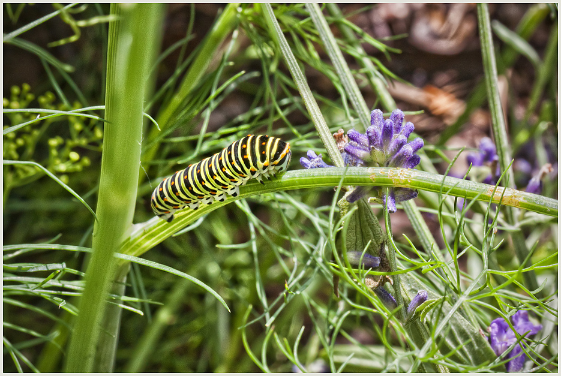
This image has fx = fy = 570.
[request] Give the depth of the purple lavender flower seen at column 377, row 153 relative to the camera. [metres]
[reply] 0.161 metres
